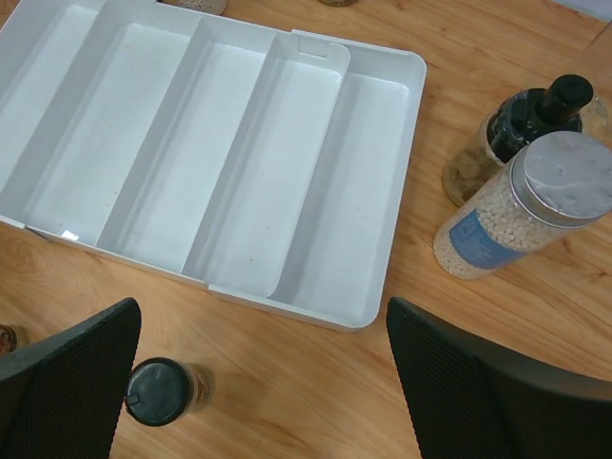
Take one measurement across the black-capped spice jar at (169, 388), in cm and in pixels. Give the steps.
Physical size ≈ 3.9 cm
Opposite edges: (163, 427), (175, 360)
Size in the image = √((175 − 163)² + (427 − 360)²) = 68 px
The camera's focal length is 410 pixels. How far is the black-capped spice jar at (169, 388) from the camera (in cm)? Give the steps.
Depth = focal length × physical size ÷ size in the image = 410 × 3.9 ÷ 68 = 23.5 cm
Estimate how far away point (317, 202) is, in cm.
39.1
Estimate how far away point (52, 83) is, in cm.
44.2
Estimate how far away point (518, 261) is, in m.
0.37
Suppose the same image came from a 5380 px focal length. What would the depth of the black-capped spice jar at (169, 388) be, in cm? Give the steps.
Depth = focal length × physical size ÷ size in the image = 5380 × 3.9 ÷ 68 = 308.6 cm
